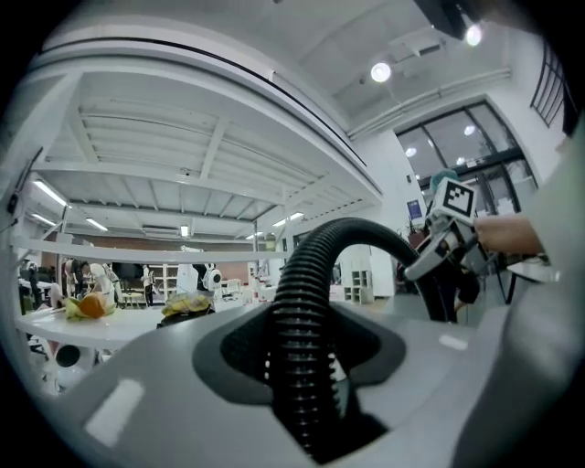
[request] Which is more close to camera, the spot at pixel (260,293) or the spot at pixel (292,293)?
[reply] spot at pixel (292,293)
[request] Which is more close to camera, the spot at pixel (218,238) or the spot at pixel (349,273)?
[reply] spot at pixel (349,273)
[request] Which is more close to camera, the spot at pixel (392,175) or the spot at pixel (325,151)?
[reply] spot at pixel (325,151)
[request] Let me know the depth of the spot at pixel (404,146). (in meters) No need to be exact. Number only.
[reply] 2.9
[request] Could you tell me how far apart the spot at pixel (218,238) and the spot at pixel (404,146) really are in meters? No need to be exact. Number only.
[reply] 7.1
